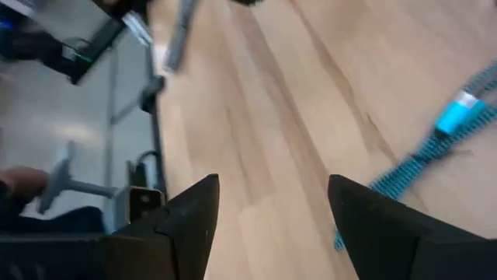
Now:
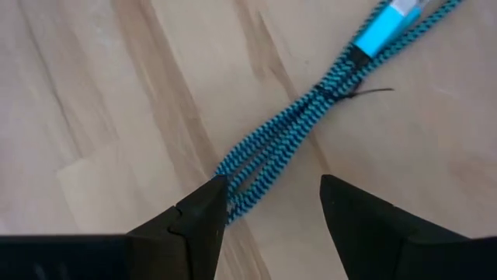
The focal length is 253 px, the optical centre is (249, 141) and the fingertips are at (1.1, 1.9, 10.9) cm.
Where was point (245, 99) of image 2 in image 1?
[361, 166]
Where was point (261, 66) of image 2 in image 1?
[371, 145]
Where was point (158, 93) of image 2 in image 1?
[302, 164]
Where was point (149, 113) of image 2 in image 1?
[296, 176]
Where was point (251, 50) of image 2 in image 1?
[364, 135]
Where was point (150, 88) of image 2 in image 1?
[297, 161]
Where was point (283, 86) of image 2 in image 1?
[387, 157]
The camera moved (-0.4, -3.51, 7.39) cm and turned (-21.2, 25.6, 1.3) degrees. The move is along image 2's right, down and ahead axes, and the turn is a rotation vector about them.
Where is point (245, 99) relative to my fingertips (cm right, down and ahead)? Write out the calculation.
Same point in image 1: (361, 166)
Lens distortion: small
Without the rotation = (361, 166) rotated by (21.2, -25.6, -1.3) degrees = (241, 70)
Disparity in y = 70 - 99 = -29 px
Pixels from centre = 70 - 141 = -71 px
Depth = (focal length * move down - pixels from centre * move ahead) / disparity = (253 * (-3.51) - (-71) * 7.39) / (-29) = (-888.03 - (-524.69)) / (-29) = -363.34 / (-29) = 12.5 cm
Right of the camera = (x - centre x) * depth / focal length = (245 - 249) * 12.5 / 253 = -0.2 cm
Down from the camera = (y - centre y) * depth / focal length = (99 - 141) * 12.5 / 253 = -2.1 cm
Offset = (right, down, depth) - fingertips = (-0.2, -2.1, 12.5) - (1.1, 1.9, 10.9) = (-1.3, -4.0, 1.6) cm
Between the fingers? no
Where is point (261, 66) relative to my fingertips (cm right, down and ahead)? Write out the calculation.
Same point in image 1: (371, 145)
Lens distortion: small
Without the rotation = (371, 145) rotated by (21.2, -25.6, -1.3) degrees = (251, 49)
Disparity in y = 49 - 66 = -17 px
Pixels from centre = 49 - 141 = -92 px
Depth = (focal length * move down - pixels from centre * move ahead) / disparity = (253 * (-3.51) - (-92) * 7.39) / (-17) = (-888.03 - (-679.88)) / (-17) = -208.15 / (-17) = 12.2 cm
Right of the camera = (x - centre x) * depth / focal length = (261 - 249) * 12.2 / 253 = 0.6 cm
Down from the camera = (y - centre y) * depth / focal length = (66 - 141) * 12.2 / 253 = -3.6 cm
Offset = (right, down, depth) - fingertips = (0.6, -3.6, 12.2) - (1.1, 1.9, 10.9) = (-0.5, -5.5, 1.3) cm
Between the fingers? no
